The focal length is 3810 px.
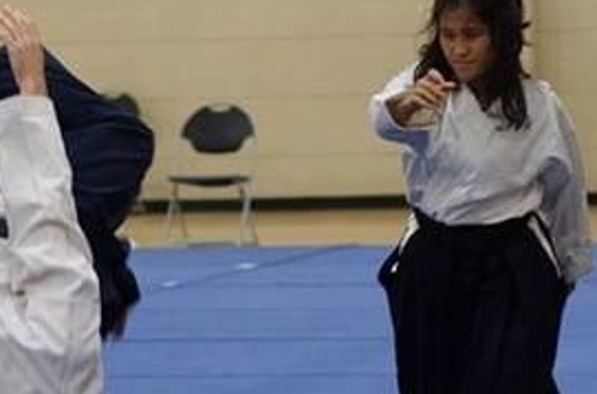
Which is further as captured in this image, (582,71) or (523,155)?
(582,71)

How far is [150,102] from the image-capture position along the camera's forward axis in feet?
100.0

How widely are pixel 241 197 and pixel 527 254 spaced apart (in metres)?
21.5

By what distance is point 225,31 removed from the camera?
30393 mm

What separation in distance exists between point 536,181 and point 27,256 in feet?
6.05

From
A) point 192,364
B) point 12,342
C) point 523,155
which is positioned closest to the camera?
point 12,342

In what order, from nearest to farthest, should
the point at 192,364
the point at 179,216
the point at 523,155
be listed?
the point at 523,155, the point at 192,364, the point at 179,216

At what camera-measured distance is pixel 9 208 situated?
7.48 metres

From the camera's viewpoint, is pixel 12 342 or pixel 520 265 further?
pixel 520 265

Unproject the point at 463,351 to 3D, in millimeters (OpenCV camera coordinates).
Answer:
(386, 361, 8925)

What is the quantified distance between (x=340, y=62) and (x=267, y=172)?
1092mm

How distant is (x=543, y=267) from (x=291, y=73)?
70.6 ft

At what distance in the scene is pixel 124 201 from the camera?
316 inches

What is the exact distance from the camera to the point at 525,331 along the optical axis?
28.8 feet

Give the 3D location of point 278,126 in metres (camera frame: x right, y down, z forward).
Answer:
(-0.16, -0.56, 30.46)

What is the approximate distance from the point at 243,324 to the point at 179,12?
489 inches

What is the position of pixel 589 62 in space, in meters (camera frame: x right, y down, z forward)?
(2.27, -1.05, 29.96)

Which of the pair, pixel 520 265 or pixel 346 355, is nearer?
pixel 520 265

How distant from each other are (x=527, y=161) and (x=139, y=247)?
17784 mm

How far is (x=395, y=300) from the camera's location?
906 centimetres

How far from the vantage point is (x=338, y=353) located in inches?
640

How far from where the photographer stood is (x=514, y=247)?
29.1 feet

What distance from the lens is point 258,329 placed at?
58.7ft
